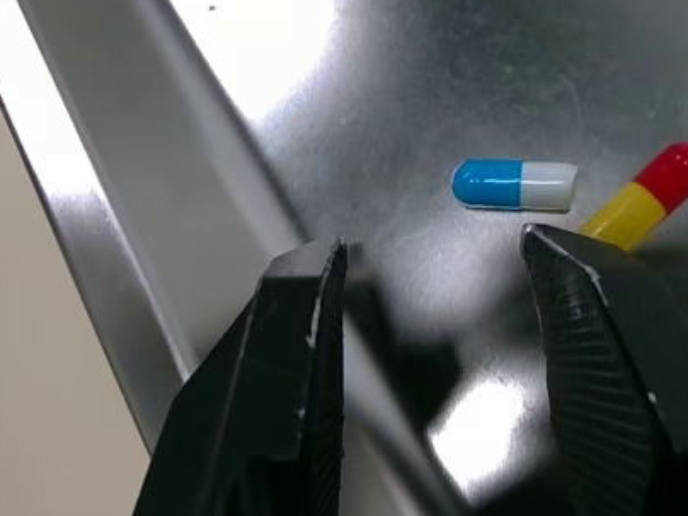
Camera distance of the red-yellow capsule at (646, 193) in cm? Reply in plain English. -> Approximately 9.9cm.
Camera distance of the blue-white capsule at (511, 183) in cm? Reply in plain English. -> Approximately 10.4cm.
Camera distance of point (443, 125) in cm? Reply in plain English. -> Approximately 11.1cm.
Camera distance of point (212, 147) in cm? Reply in plain English. -> Approximately 11.8cm.
Camera distance of point (438, 91) in cm? Reply in plain English. -> Approximately 11.2cm.
Camera distance of point (239, 164) in cm? Reply in plain English. -> Approximately 11.8cm.
